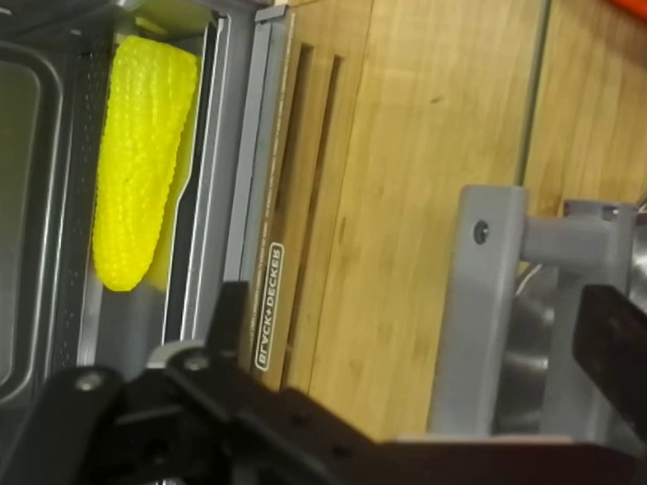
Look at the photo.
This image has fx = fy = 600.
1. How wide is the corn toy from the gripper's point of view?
4.7 cm
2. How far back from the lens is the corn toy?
36.1 cm
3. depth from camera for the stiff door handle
18.7 cm
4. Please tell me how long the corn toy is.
15.9 cm
